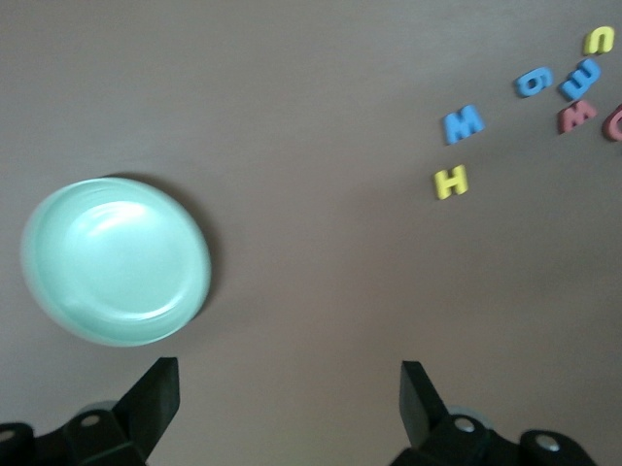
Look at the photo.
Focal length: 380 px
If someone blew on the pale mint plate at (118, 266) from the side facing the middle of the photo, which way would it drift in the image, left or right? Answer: left
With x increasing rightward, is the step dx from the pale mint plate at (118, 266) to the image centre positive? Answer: yes
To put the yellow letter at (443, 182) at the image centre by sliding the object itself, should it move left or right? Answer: left
